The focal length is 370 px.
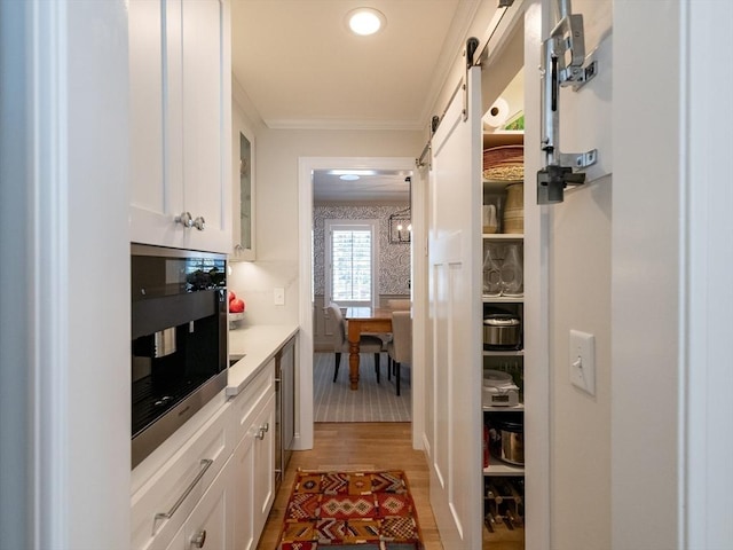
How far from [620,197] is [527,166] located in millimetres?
455

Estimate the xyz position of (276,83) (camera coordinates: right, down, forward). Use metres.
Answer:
(-0.55, -1.17, 2.24)

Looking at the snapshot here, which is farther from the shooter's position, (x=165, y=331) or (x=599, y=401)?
(x=165, y=331)

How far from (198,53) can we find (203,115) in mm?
170

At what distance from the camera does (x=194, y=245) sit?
1031 millimetres

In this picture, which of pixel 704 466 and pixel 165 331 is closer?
pixel 704 466

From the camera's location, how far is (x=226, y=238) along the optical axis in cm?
130

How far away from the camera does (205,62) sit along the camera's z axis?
1131 mm

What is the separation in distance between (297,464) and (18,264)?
100 inches

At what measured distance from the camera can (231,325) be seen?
271 cm

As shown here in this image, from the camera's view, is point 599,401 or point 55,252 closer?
point 55,252

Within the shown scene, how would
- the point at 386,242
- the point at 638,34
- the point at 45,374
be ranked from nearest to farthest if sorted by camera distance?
the point at 45,374 < the point at 638,34 < the point at 386,242

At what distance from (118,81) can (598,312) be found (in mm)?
864

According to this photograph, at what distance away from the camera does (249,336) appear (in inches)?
92.8

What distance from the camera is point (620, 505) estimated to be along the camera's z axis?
53cm

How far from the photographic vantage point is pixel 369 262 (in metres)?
6.40

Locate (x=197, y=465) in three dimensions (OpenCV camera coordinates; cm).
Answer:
(-46, 52, 100)

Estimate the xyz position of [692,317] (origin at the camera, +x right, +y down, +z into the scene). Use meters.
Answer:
(0.36, 0.05, 0.41)

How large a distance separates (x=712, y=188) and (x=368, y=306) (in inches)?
236

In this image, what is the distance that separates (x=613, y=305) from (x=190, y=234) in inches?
38.7

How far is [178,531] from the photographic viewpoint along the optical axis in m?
0.88

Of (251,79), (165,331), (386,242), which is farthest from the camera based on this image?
(386,242)

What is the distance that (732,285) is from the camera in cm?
41
